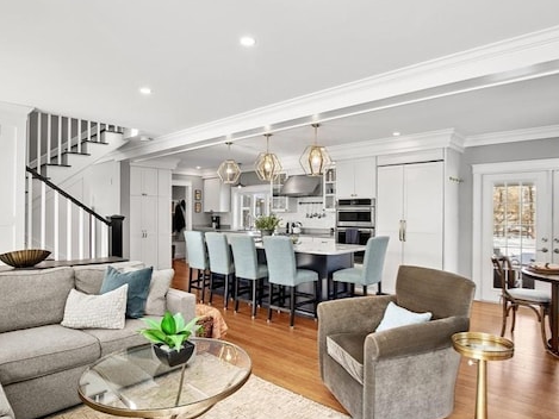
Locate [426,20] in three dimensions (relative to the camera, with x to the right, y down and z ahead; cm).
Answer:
(93, -120, 240)

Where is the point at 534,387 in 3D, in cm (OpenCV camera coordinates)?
(199, 139, 301)

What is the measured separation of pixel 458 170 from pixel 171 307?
15.8 ft

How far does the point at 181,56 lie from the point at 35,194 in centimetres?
412

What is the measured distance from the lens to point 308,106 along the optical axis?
4042 mm

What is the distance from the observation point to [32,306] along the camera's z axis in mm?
2918

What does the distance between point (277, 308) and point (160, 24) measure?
3780 millimetres

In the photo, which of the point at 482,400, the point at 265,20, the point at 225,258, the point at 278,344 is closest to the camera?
the point at 482,400

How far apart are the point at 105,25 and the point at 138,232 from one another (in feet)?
17.9

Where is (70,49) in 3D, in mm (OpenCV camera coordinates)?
(-1576, -1214, 2890)

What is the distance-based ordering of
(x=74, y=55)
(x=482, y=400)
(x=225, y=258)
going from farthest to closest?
(x=225, y=258)
(x=74, y=55)
(x=482, y=400)

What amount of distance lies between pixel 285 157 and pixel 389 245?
309 centimetres

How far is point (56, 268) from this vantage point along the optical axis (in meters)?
3.25

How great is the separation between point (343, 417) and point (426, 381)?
0.60 metres

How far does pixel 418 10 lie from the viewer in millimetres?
2281

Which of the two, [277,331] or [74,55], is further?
[277,331]

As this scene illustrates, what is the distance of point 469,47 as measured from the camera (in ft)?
9.03

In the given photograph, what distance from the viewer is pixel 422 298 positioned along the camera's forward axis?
2794 mm

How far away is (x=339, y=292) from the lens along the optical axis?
5262mm

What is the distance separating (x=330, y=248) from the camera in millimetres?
5104

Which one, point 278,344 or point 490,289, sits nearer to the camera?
point 278,344

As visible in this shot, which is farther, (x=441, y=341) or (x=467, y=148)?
(x=467, y=148)

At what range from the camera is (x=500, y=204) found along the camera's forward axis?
18.8ft
